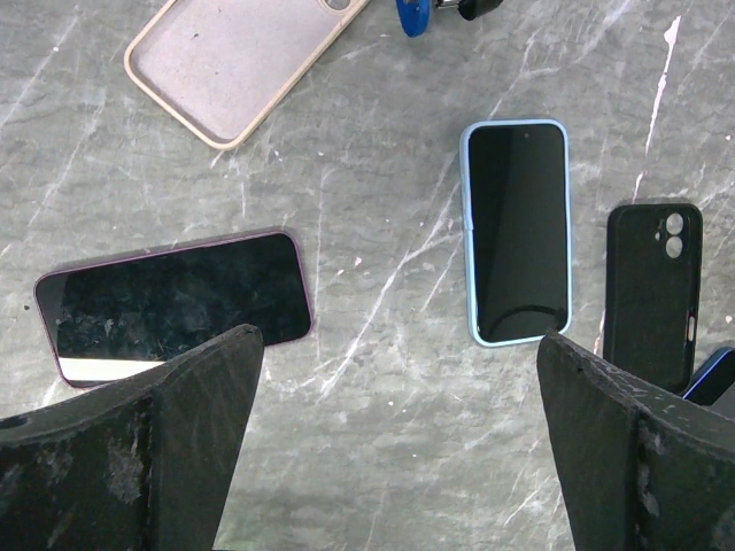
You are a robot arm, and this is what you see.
Scanning sideways across the image, starting from which edge, left or right, would the beige case at column 221, row 54 turn up sooner?
left
Should the camera swing right or left to bring the phone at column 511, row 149 toward the centre of the view?
right
